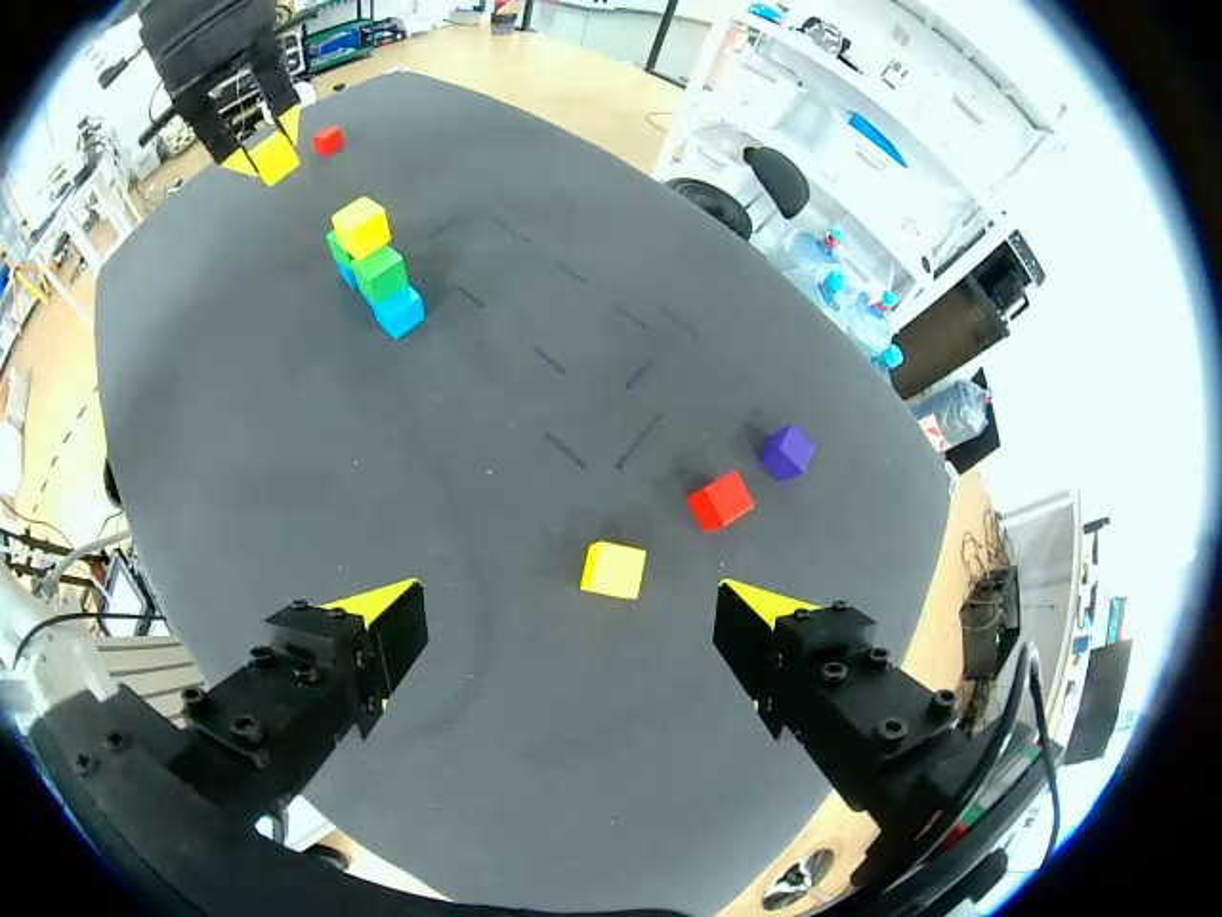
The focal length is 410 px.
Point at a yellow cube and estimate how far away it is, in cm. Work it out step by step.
Position in the image: (613, 572)
Edges: (608, 594), (619, 545)
Size in pixels = √((619 - 608)² + (594 - 545)²) = 50 px
True size ≈ 3.0 cm
Distance from the camera = focal length × true size / size in pixels = 410 × 3.0 / 50 = 24.6 cm
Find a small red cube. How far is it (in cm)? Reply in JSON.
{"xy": [329, 142], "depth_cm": 33.2}
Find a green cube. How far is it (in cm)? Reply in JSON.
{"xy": [379, 272], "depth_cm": 23.4}
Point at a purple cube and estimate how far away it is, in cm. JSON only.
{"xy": [787, 453], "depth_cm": 28.2}
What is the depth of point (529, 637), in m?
0.237
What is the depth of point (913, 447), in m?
0.370
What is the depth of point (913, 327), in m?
1.156
